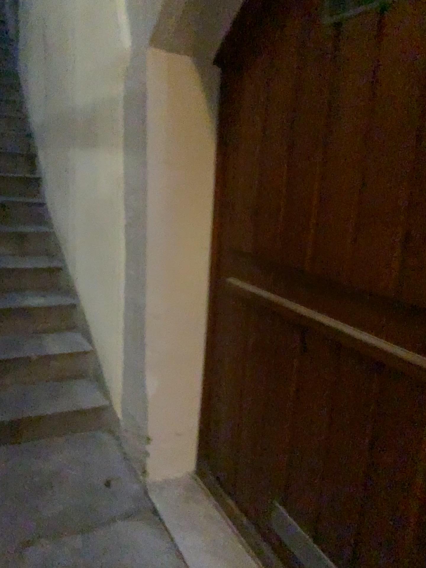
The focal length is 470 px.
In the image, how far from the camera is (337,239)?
122cm

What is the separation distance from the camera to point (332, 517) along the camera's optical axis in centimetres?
127

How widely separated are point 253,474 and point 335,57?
51.8 inches

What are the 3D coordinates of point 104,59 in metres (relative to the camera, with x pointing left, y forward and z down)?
(0.47, 2.06, -0.95)

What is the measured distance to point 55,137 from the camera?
10.2 ft

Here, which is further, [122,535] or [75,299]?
[75,299]

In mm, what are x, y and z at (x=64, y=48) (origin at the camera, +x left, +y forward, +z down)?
(860, 2756, -1332)

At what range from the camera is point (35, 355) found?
2.58 metres

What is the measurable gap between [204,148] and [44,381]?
152 cm

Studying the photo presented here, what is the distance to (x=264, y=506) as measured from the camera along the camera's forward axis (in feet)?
5.14

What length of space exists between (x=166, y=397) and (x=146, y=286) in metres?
0.47

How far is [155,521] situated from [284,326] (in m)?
0.94

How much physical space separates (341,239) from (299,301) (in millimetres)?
254

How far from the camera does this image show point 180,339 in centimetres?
189

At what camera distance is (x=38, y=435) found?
225 cm

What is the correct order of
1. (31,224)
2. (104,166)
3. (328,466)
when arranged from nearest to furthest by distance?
(328,466) < (104,166) < (31,224)

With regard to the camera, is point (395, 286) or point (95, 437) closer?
point (395, 286)

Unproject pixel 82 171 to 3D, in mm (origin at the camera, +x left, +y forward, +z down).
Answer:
(688, 2506, -566)

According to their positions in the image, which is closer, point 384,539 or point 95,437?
point 384,539

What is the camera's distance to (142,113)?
1738mm

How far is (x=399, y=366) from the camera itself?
105 cm

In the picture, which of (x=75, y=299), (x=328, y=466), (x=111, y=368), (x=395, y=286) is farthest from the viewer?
(x=75, y=299)

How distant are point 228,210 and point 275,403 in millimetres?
699
